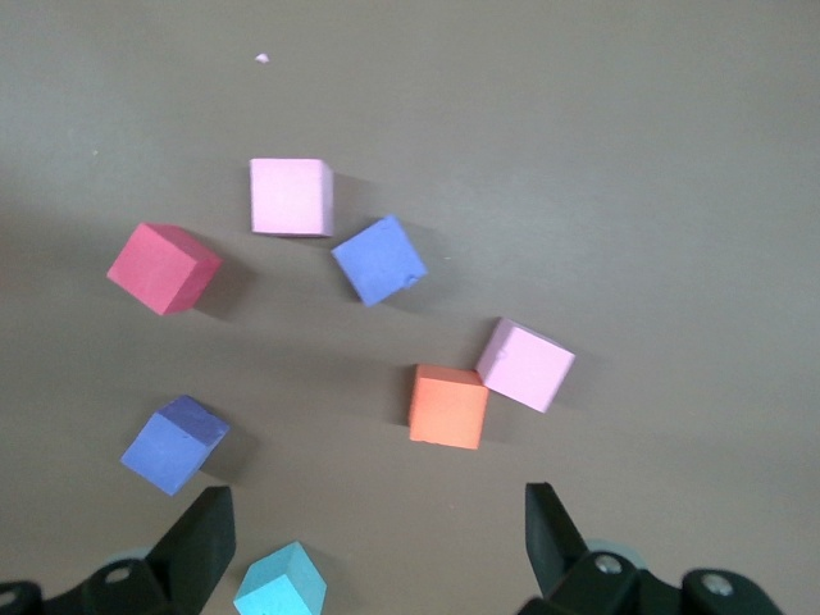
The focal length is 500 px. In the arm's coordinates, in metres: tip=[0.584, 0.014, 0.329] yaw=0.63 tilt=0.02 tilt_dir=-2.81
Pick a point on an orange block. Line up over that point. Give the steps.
Orange block: at (447, 405)
Where the gripper would land: (406, 333)
Gap right in the image ≈ 0.037 m
Gap up in the image ≈ -0.057 m
Image right, in the arm's axes = (cos(yaw), sin(yaw)) = (cos(0.63), sin(0.63)) = (0.808, 0.589)
Image up, in the arm's axes = (-sin(yaw), cos(yaw)) = (-0.589, 0.808)
Move = gap right * image right + gap up * image up = 0.037 * (0.808, 0.589) + (-0.057) * (-0.589, 0.808) = (0.063, -0.024) m
Target = tip + move = (0.584, 0.014) + (0.063, -0.024) = (0.647, -0.010) m
Length of the move = sqrt(0.063^2 + (-0.024)^2) = 0.067 m
Lined up before the move (within 0.02 m)? 0.067 >= 0.02, so no
